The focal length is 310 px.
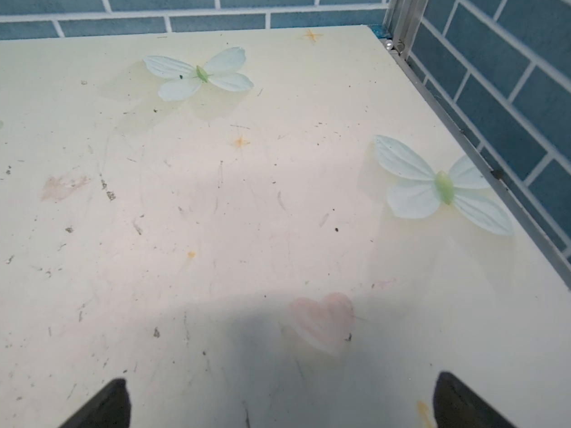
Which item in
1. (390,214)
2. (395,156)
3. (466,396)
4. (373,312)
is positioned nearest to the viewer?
(466,396)

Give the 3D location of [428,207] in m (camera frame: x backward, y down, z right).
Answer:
(-0.225, -0.005, 0.102)

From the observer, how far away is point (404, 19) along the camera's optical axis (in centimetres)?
41.0

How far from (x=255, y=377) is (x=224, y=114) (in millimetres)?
200

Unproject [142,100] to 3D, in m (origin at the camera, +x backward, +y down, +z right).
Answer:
(-0.271, -0.098, -0.132)

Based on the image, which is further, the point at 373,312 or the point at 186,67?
the point at 186,67

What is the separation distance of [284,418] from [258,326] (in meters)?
0.041

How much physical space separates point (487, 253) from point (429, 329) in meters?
0.070

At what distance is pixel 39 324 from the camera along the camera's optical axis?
0.157 metres

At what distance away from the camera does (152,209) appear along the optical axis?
0.667ft

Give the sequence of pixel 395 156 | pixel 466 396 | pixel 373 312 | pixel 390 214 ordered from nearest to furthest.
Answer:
pixel 466 396 < pixel 373 312 < pixel 390 214 < pixel 395 156

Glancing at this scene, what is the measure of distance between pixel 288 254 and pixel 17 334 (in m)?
0.150

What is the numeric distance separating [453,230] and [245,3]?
33.9 cm

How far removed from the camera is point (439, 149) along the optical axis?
261 mm

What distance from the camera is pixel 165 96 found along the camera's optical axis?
0.277 metres

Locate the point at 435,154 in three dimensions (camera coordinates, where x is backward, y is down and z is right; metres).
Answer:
(-0.258, -0.047, 0.124)

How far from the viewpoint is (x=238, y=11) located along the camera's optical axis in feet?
1.223

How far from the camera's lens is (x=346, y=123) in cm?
27.2

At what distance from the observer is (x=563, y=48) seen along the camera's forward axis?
9.64 inches

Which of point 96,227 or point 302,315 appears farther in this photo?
point 96,227

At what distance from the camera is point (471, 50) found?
331 millimetres

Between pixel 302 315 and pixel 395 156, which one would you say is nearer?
pixel 302 315

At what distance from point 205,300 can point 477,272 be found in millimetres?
167
